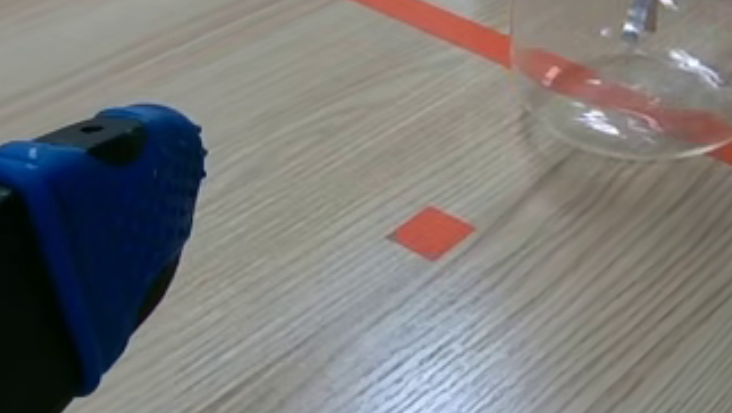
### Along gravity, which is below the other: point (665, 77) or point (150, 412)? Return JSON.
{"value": "point (150, 412)"}

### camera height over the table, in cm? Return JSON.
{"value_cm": 18}

